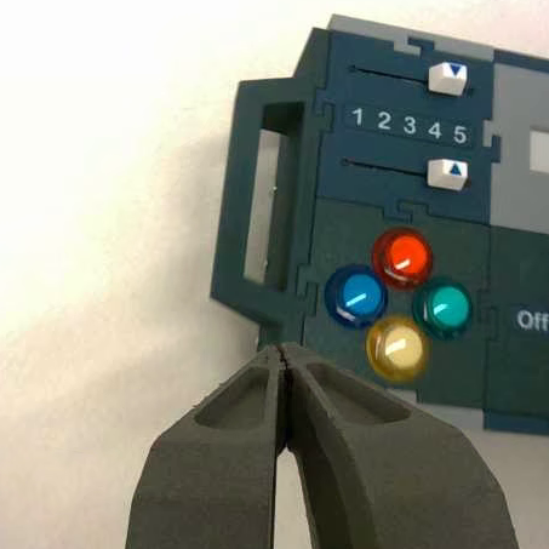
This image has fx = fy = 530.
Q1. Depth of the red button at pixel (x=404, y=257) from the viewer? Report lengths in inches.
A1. 11

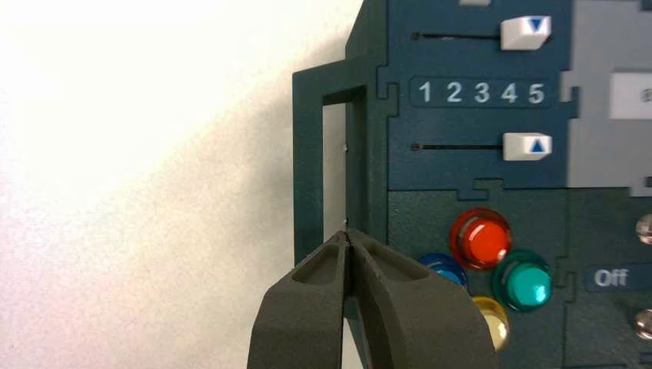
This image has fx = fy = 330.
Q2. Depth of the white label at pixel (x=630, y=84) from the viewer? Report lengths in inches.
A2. 7

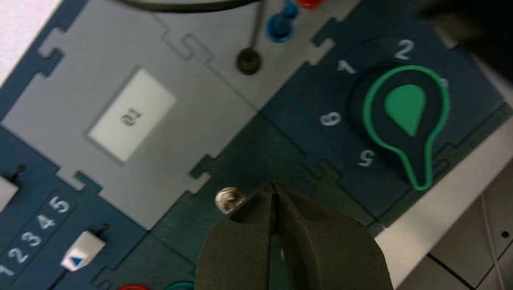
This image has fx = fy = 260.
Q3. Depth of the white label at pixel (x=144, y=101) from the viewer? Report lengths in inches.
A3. 6

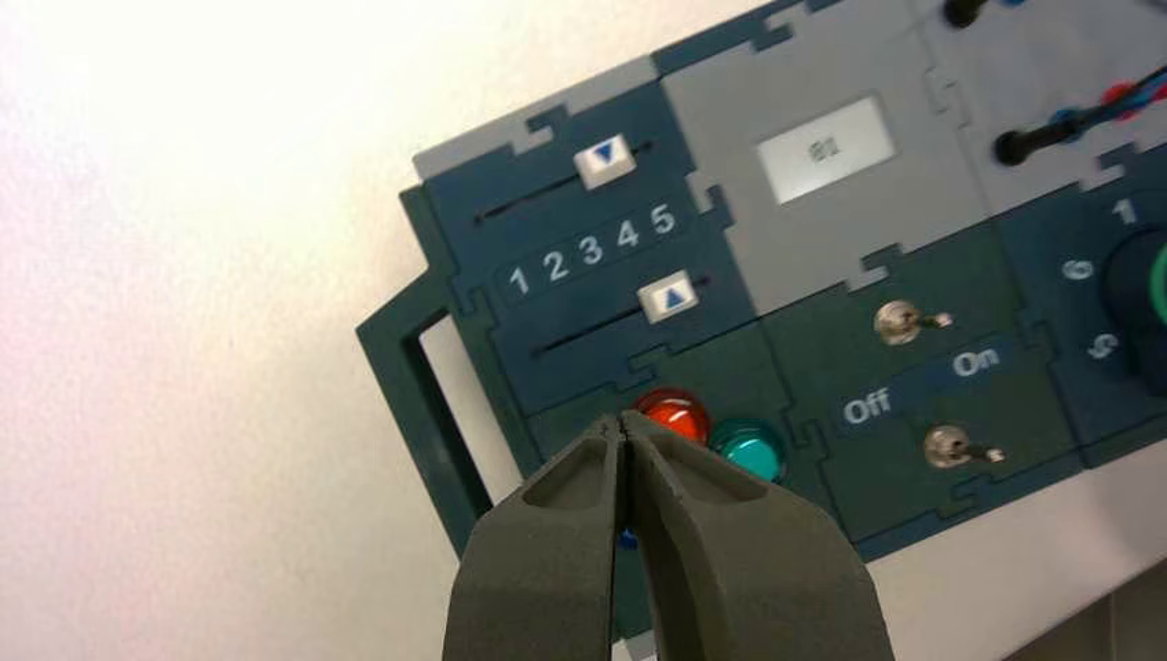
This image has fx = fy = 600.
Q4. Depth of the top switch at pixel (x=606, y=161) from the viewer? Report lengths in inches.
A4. 8

